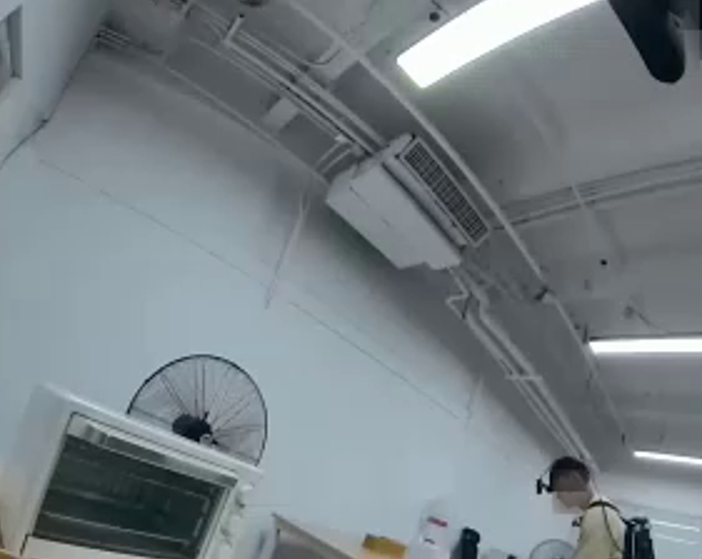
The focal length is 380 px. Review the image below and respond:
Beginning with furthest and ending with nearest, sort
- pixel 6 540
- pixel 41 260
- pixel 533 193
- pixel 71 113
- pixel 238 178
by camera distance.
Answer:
1. pixel 533 193
2. pixel 238 178
3. pixel 71 113
4. pixel 41 260
5. pixel 6 540

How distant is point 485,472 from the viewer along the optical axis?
3.947 meters

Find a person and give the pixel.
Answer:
(588,542)

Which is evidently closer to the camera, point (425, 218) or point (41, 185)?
point (41, 185)

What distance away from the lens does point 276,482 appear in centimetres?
218.0

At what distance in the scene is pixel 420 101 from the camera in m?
2.565

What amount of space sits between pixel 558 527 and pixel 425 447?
4.355m

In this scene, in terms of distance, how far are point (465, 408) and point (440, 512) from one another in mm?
1096

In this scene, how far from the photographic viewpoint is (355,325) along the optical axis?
2.933 meters

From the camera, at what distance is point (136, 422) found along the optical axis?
0.478 m

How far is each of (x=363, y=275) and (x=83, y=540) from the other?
2800mm

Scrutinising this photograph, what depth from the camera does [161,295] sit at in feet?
6.498

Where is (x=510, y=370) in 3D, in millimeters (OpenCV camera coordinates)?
(1578, 801, 3659)

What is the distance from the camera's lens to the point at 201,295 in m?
2.150

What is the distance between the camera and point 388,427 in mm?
2975

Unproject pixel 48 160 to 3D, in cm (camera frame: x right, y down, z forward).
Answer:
(-154.6, -77.7, 172.8)

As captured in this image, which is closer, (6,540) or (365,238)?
(6,540)

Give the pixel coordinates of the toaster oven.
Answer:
(128, 487)

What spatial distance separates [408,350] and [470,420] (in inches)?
49.23
